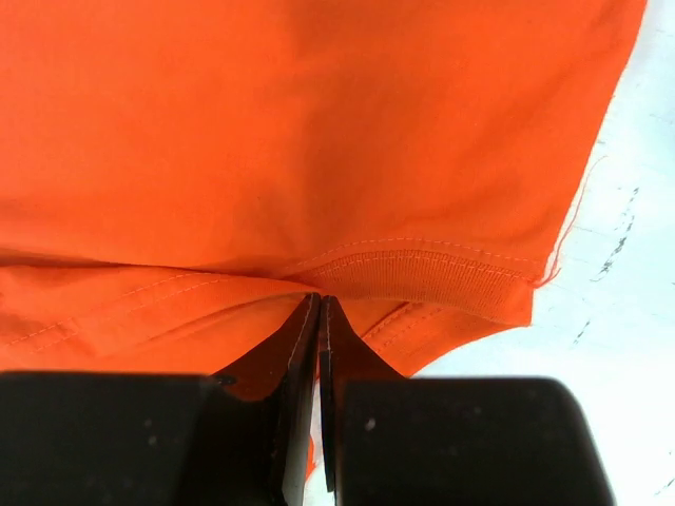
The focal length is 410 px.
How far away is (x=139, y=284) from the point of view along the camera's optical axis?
158 millimetres

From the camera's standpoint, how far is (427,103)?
0.427ft

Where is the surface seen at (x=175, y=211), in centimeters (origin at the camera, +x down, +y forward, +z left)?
(-1.8, 15.2, 6.0)

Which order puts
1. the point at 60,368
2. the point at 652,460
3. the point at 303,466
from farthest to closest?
the point at 652,460 → the point at 60,368 → the point at 303,466

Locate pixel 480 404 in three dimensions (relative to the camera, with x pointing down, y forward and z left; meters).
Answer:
(0.012, 0.033, -0.011)

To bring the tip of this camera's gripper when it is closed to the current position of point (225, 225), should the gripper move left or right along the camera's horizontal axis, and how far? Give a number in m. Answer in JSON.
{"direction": "left", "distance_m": 0.035}

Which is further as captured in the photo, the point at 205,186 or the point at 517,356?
the point at 517,356

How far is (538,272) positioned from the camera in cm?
13.6

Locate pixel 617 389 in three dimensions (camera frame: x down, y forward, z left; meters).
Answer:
(0.056, 0.176, -0.121)

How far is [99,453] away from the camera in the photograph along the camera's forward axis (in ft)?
0.098

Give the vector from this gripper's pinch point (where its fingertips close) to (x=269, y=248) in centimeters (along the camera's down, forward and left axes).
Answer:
(-2.1, 0.4, 1.9)

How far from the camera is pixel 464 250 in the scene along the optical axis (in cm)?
13.9

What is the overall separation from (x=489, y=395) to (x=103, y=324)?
16.5cm

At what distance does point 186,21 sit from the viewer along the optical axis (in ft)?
0.413

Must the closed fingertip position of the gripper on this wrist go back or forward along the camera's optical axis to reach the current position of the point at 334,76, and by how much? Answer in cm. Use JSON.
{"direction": "back", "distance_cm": 2.1}

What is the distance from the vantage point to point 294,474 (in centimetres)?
7.0

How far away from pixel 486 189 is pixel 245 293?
9.2cm

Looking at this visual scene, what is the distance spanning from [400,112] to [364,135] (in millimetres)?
14

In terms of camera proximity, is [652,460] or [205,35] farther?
[652,460]

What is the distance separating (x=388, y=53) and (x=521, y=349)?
0.127 meters

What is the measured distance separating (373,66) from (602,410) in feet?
0.574

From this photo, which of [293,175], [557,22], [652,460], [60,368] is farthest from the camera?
[652,460]

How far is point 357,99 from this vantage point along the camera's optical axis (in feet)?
0.432

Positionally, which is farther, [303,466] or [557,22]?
[557,22]

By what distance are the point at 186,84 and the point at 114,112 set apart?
1.12 inches

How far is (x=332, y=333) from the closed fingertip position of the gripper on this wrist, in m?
0.045

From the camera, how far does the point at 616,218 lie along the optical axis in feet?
0.474
